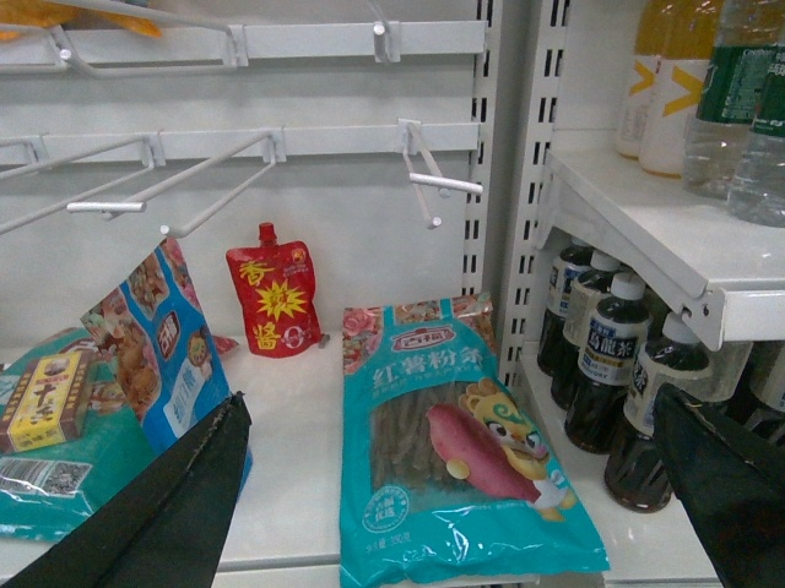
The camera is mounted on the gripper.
| in-plane offset from the tool axis to the teal bag seen at (460, 446) | Right 4.4 centimetres, down 26.4 centimetres. |
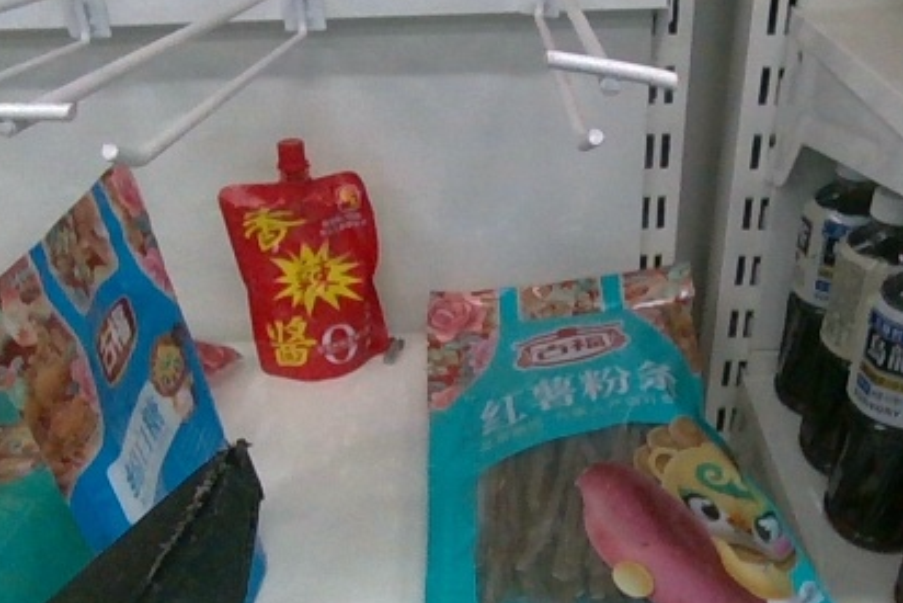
| in-plane offset from the tool axis to the noodle bag seen at (636, 540) | Right 4.4 centimetres, down 26.4 centimetres. |
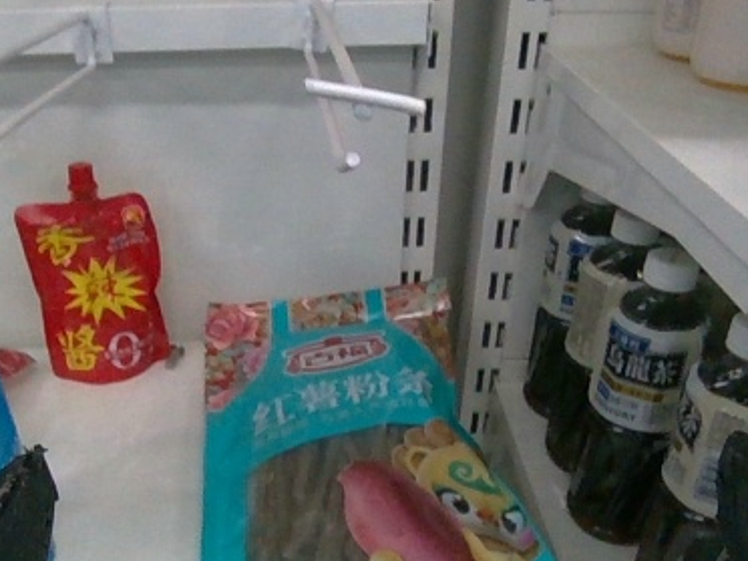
| in-plane offset from the tool axis to the teal snack bag seen at (391, 547) | Right 3.7 centimetres, down 26.1 centimetres. |
